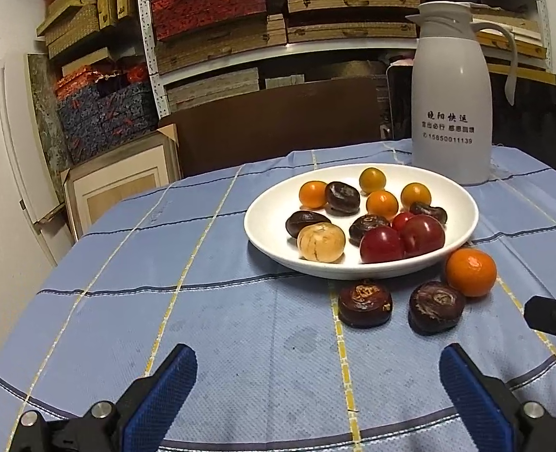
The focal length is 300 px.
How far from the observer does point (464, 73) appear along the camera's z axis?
328 mm

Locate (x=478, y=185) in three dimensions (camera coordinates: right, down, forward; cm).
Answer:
(31.1, -7.4, 39.1)

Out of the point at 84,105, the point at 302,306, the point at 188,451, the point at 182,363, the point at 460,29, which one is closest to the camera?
the point at 182,363

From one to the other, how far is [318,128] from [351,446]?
1.151 m

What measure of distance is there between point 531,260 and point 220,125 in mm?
1141

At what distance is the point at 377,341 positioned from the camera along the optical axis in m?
0.192

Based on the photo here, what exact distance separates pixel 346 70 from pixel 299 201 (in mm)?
994

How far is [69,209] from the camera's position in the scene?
119.4cm

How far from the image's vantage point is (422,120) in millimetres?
404

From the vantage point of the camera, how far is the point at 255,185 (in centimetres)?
52.7

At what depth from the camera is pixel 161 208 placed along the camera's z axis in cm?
53.5

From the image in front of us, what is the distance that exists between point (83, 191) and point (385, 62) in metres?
1.466

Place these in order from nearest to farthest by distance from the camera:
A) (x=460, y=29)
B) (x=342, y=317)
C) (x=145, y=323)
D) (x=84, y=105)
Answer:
(x=342, y=317), (x=145, y=323), (x=460, y=29), (x=84, y=105)

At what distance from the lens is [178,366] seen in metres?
0.094

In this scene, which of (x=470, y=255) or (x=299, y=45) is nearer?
(x=470, y=255)

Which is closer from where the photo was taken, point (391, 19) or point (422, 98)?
point (422, 98)

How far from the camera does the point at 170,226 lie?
453mm

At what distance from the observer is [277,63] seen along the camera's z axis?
3.726 feet

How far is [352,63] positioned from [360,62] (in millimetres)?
36

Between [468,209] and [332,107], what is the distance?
96.3cm

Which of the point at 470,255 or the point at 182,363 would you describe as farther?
the point at 470,255

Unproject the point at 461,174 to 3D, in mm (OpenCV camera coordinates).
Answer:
(277, -89, 392)

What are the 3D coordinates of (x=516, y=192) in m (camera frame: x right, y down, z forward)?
(0.365, -0.066, 0.353)
